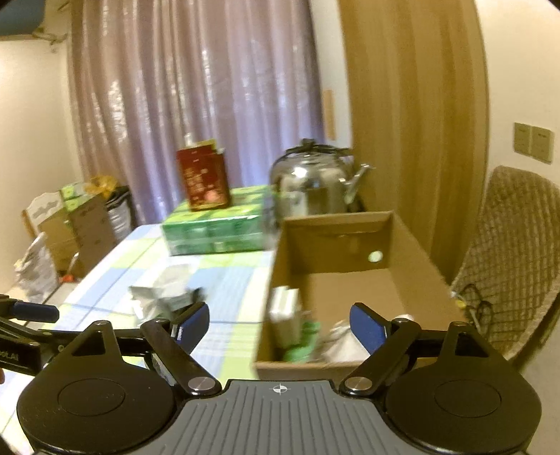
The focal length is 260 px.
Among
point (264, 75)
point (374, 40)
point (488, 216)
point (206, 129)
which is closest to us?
point (374, 40)

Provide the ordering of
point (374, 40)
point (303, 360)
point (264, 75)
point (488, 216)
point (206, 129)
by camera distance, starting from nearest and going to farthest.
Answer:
point (303, 360)
point (374, 40)
point (488, 216)
point (264, 75)
point (206, 129)

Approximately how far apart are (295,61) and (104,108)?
1364 mm

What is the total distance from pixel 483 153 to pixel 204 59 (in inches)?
60.83

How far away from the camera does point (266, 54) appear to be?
134.8 centimetres

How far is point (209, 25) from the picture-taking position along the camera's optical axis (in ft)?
4.190

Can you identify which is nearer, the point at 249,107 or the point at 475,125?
the point at 475,125

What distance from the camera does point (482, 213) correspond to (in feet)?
2.248

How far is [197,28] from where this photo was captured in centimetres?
128.3

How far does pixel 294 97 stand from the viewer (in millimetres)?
1440

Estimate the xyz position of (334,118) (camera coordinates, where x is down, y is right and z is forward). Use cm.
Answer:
(-45.2, 22.6, 102.9)

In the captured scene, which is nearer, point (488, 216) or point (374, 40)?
point (374, 40)

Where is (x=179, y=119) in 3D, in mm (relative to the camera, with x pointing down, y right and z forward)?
(-677, -617, 1479)

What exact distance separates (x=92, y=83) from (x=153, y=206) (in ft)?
3.669

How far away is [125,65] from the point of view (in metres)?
1.362

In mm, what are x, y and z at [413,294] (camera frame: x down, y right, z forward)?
(103, 212, 377)

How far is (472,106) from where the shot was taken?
64.4 cm

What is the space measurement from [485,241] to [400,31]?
694 mm

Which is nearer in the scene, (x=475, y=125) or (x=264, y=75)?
(x=475, y=125)

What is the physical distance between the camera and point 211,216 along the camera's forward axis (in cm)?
65.2

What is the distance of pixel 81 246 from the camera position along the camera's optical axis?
3.649ft

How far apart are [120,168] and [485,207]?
208.6 centimetres

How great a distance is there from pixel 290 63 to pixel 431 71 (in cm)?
96.4
